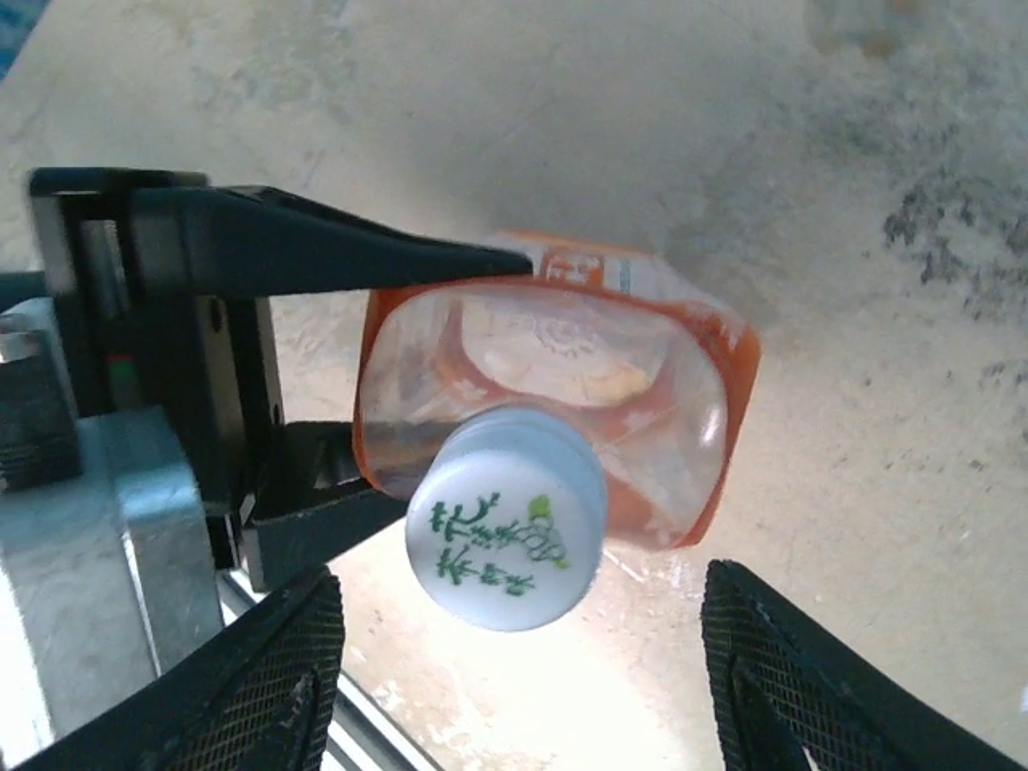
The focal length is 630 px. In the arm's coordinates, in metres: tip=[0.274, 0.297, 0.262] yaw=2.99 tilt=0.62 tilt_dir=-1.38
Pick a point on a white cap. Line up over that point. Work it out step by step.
White cap: at (508, 506)
Spot straight below the gripper: (523, 596)
Gap right in the image ≈ 0.000 m
Gap up in the image ≈ 0.015 m
Image right, in the arm's axes = (cos(yaw), sin(yaw)) = (cos(2.99), sin(2.99)) = (-0.989, 0.151)
Image up, in the arm's axes = (-sin(yaw), cos(yaw)) = (-0.151, -0.989)
Move = gap right × image right + gap up × image up = 0.000 × (-0.989, 0.151) + 0.015 × (-0.151, -0.989) = (-0.002, -0.015) m
Target = tip + move = (0.274, 0.297) + (-0.002, -0.015) = (0.272, 0.282) m
Length of the move = √((-0.002)² + (-0.015)²) = 0.015 m
Lined up before the move (within 0.02 m)? 0.015 < 0.02, so yes
